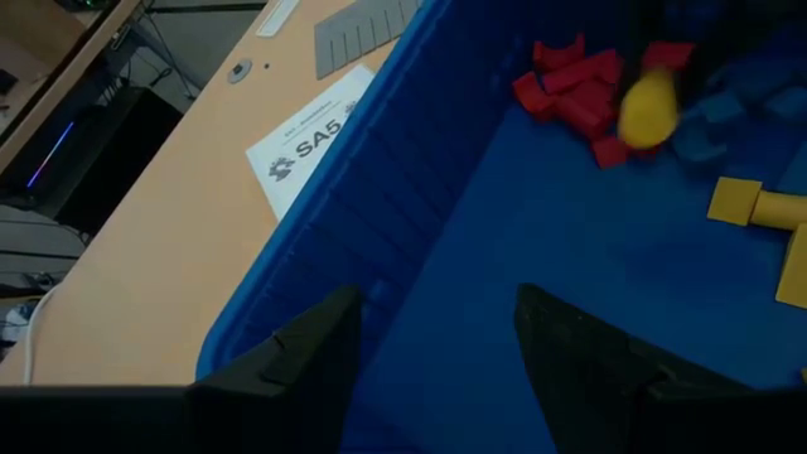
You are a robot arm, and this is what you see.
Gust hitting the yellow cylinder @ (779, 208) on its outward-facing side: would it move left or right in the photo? left
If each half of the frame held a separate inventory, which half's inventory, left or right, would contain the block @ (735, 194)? right
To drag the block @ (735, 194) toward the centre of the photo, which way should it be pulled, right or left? left
